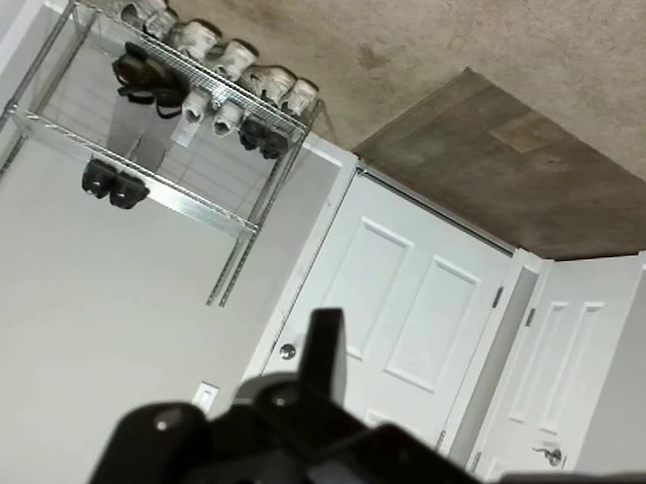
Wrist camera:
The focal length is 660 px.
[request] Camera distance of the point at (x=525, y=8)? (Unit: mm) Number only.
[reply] 1449
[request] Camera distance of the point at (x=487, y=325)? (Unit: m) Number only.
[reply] 2.911
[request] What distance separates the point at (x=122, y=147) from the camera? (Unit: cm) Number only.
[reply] 260.4
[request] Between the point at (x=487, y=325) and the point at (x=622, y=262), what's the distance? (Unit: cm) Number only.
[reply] 67.3
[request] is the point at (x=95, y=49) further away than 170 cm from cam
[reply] yes
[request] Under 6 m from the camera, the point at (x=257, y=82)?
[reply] yes
